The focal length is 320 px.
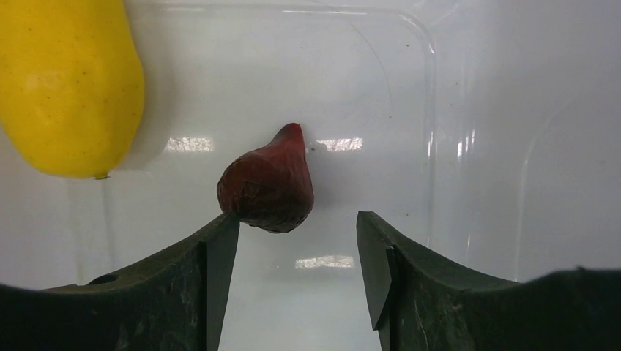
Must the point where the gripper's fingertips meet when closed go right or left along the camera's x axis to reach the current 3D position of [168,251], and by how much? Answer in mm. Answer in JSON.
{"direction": "left", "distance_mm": 37}

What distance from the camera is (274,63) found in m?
0.19

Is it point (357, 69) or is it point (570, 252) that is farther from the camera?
point (570, 252)

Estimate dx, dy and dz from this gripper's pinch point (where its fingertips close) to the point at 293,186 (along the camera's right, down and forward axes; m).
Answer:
(-0.003, -0.014, 0.006)

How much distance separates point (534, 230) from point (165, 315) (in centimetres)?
23.9

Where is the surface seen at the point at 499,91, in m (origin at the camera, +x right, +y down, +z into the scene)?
(0.120, -0.056, 0.202)

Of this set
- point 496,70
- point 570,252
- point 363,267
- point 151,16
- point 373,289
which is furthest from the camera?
point 570,252

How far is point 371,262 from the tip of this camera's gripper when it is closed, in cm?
4.4

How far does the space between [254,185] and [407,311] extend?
91 mm

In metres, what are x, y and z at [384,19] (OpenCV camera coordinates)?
(0.043, -0.095, 0.189)

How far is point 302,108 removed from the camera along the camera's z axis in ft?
0.63

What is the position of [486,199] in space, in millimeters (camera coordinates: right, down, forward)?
(117, 15, 213)

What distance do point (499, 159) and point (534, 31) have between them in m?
0.08

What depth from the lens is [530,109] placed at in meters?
0.21

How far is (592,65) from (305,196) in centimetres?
20.9

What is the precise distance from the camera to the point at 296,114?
0.19 meters

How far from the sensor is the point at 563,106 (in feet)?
0.68

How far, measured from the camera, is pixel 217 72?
0.602 ft

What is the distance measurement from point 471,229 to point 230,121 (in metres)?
0.17

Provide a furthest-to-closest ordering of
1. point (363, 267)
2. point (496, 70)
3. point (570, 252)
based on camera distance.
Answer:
1. point (570, 252)
2. point (496, 70)
3. point (363, 267)

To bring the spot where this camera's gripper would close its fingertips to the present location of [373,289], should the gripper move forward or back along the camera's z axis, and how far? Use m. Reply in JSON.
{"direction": "back", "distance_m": 0.031}

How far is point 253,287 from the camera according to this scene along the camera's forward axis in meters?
0.20

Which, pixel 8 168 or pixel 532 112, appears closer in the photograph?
pixel 8 168

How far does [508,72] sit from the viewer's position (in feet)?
0.66

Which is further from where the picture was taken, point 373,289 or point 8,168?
point 8,168

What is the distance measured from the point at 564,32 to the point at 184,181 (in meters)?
0.26

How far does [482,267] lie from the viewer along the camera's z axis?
0.721 feet
